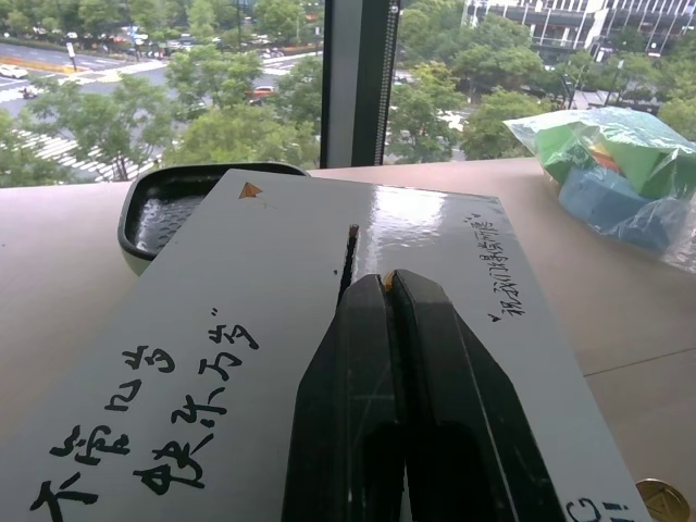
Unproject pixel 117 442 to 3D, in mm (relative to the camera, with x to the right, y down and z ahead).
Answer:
(-46, 35, 81)

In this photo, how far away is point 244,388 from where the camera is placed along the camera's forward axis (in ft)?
0.305

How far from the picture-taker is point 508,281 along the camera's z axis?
135mm

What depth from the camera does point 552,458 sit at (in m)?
0.089

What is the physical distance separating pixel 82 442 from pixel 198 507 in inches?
1.06

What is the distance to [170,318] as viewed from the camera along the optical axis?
11.1 centimetres

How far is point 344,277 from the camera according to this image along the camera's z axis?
0.129 meters

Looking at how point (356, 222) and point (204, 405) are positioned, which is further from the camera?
point (356, 222)

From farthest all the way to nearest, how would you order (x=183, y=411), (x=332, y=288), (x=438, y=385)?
1. (x=332, y=288)
2. (x=183, y=411)
3. (x=438, y=385)

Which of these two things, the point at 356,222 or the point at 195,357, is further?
the point at 356,222

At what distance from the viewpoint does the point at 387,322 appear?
7.4 cm

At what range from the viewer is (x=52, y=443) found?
77 mm

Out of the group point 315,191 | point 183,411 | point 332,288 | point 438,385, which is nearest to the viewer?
point 438,385

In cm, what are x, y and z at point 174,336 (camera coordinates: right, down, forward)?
(-4.5, 1.8, 10.5)

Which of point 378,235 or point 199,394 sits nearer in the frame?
point 199,394

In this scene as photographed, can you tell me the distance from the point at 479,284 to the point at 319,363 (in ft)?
0.255

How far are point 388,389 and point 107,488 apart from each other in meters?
0.055

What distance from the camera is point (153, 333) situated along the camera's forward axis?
106 mm

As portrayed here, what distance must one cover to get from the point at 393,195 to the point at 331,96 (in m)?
0.625

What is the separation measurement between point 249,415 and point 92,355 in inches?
1.67

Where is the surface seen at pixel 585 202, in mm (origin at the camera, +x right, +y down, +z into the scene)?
(248, -65, 450)

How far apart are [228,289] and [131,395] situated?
41 millimetres

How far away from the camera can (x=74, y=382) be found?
0.090 m
